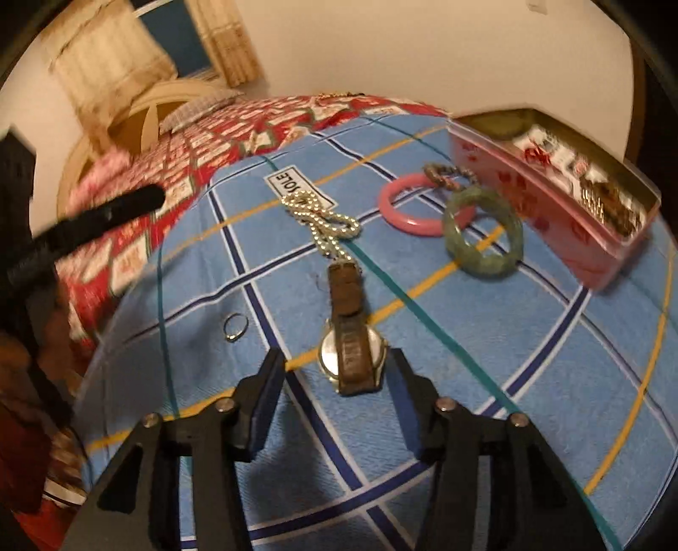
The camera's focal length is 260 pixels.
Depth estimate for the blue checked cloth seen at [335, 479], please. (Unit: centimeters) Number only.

9.1

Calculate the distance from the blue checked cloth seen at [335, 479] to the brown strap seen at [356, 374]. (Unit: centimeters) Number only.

5.0

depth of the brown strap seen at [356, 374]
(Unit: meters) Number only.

0.108

